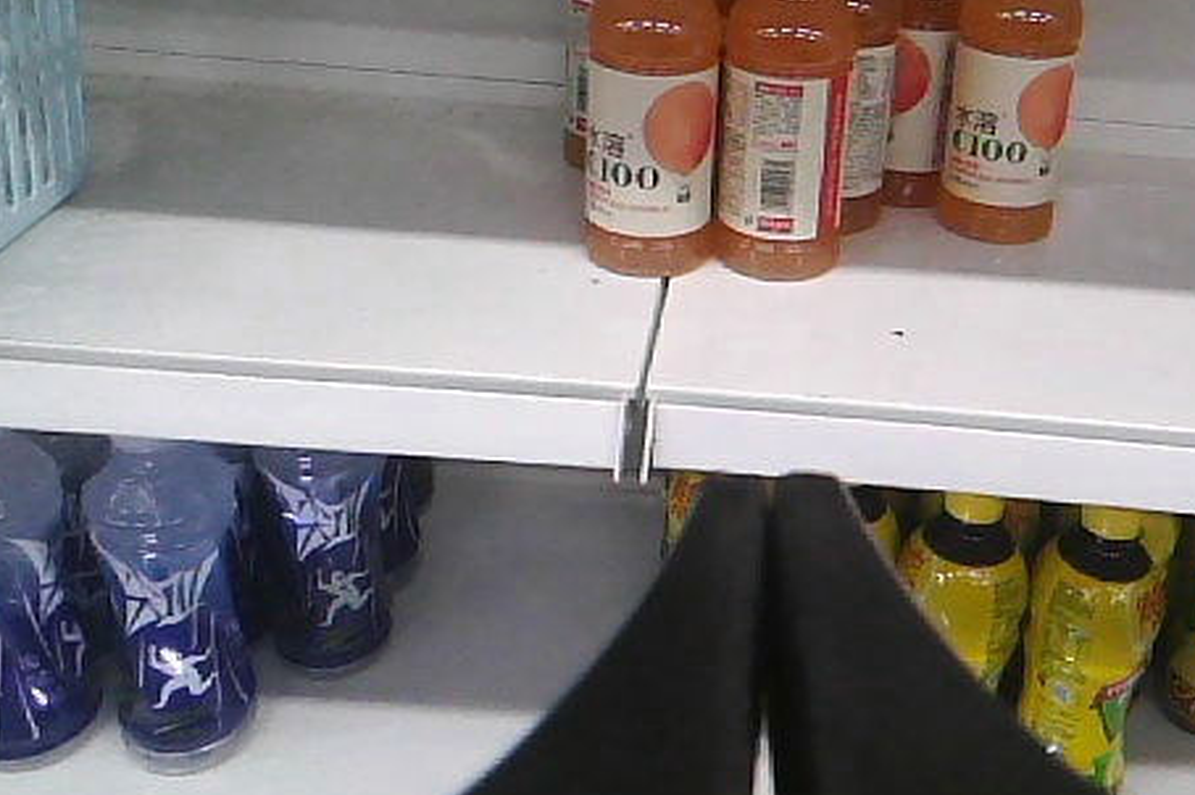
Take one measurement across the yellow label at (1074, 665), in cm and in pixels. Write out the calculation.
True size ≈ 5.4 cm
Edges: (1028, 655), (1136, 679)
Size in the image = √((1136 - 1028)² + (679 - 655)²) = 111 px
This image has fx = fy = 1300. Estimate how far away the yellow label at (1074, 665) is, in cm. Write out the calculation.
Depth = focal length · true size / size in the image = 1300 · 5.4 / 111 = 63.2 cm
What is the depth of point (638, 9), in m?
0.59
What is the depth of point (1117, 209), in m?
0.75
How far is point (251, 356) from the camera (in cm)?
54.7
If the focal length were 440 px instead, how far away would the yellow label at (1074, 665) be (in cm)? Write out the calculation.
Depth = focal length · true size / size in the image = 440 · 5.4 / 111 = 21.4 cm
